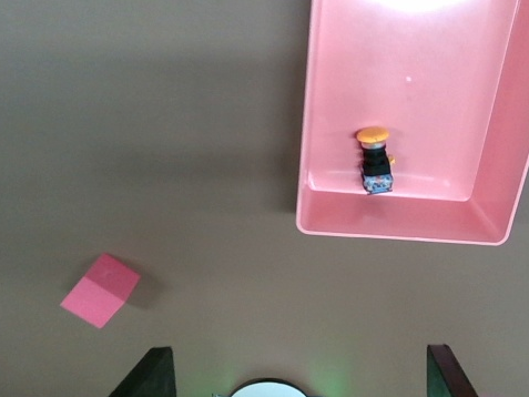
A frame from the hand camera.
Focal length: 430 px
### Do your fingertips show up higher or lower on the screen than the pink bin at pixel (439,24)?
Lower.

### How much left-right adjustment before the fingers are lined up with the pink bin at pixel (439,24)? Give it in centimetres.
Right by 13.8 cm.

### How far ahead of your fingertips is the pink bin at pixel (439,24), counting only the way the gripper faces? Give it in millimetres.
344 mm.

